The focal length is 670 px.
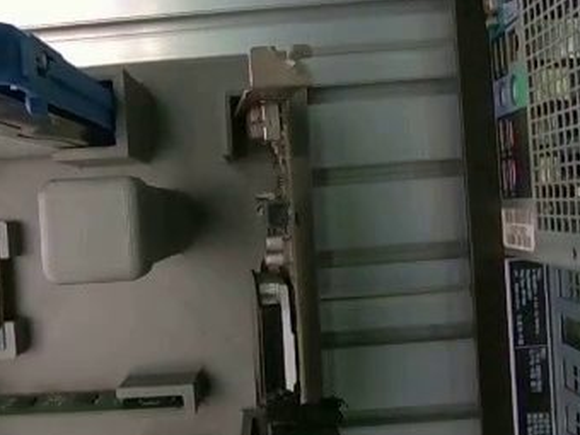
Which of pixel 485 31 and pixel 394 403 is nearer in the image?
pixel 485 31

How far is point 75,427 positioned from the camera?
324 millimetres

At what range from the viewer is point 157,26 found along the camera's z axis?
325 mm

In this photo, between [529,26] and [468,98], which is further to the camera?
[468,98]

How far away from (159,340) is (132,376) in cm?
2.1

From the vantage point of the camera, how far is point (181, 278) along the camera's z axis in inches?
12.75

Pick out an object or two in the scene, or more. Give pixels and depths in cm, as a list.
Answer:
- silver metal bracket (275, 87): 20.4 cm
- gpu (284, 249): 25.0 cm

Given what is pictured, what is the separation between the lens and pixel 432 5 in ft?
1.061

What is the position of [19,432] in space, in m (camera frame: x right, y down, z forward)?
(-0.133, 0.106, 0.323)

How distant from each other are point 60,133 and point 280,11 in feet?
0.433

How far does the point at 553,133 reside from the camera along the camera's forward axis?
0.817ft

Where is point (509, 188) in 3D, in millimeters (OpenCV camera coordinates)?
(96, -13, 297)

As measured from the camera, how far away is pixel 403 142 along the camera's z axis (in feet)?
1.070

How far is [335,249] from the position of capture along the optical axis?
1.078 ft

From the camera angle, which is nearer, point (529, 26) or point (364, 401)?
point (529, 26)

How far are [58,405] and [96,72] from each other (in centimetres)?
15.8

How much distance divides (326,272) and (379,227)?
3.3 cm

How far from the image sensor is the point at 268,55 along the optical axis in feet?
0.656
